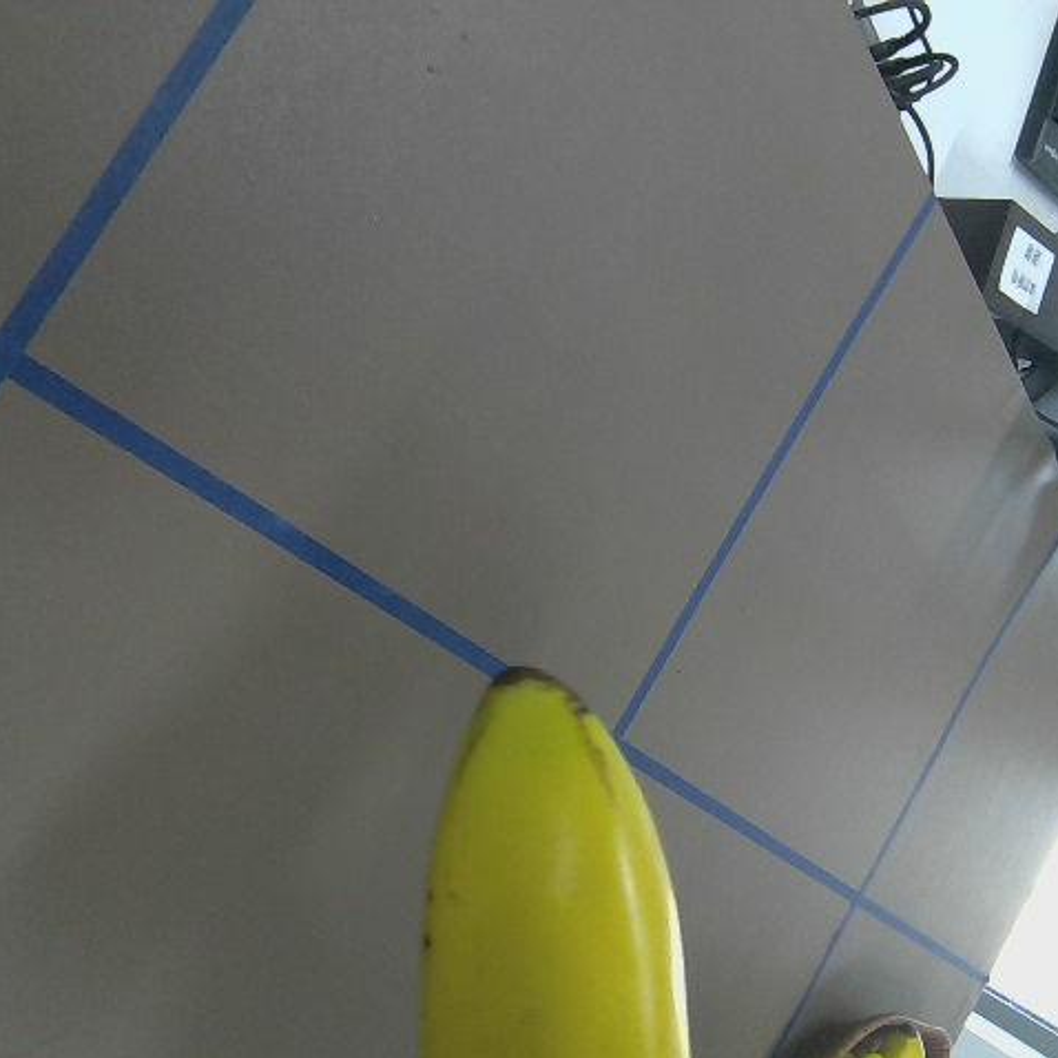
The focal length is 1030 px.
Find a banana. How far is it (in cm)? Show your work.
Position in the image: (552, 950)
Edges: (432, 865), (665, 865)
Size in pixels = 665 - 432 = 233 px
Actual size ≈ 3.2 cm
Distance = focal length · actual size / size in pixels = 1030 · 3.2 / 233 = 14.1 cm
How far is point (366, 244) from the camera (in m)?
0.41
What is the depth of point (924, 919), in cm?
96.4
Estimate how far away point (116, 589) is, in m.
0.39
